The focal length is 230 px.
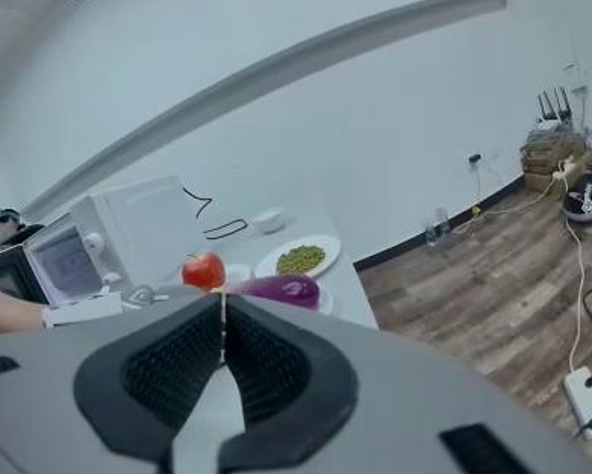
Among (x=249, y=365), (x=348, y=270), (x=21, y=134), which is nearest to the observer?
(x=249, y=365)

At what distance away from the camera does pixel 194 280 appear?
374 mm

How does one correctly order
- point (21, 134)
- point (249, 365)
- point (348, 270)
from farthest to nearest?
point (21, 134) → point (348, 270) → point (249, 365)

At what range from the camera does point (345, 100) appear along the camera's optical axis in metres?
1.27

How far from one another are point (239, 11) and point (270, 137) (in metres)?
0.81

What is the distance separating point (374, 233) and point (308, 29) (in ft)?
4.38

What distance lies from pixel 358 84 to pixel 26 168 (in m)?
2.86

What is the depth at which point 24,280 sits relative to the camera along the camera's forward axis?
0.35 meters

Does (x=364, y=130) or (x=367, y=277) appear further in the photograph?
(x=367, y=277)

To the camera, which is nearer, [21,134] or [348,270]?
[348,270]

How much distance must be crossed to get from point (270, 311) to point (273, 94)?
1.44 m

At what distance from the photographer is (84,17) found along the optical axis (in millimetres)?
702

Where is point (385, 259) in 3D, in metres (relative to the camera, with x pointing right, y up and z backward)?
(0.622, -0.167, -1.661)

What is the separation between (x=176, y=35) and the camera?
2.991 ft

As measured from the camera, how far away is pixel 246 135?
130.5 cm

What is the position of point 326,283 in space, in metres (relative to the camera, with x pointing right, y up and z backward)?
(0.043, -0.066, -0.338)

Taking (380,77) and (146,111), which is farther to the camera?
(380,77)

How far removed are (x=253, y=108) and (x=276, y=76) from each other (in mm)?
248

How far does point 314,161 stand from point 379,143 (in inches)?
16.94

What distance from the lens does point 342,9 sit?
95.5 centimetres

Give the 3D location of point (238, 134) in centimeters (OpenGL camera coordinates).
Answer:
(-34.0, 64.0, -129.8)

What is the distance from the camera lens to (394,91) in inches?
50.00

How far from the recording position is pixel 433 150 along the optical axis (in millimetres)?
1417
